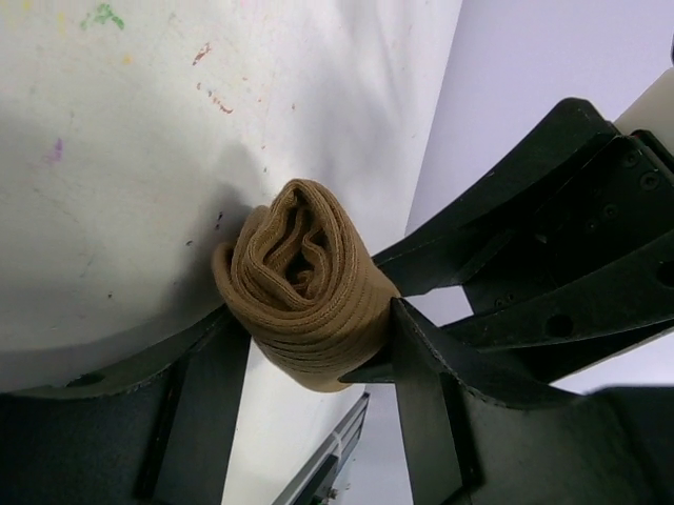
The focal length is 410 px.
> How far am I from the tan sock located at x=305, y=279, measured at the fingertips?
3.0 cm
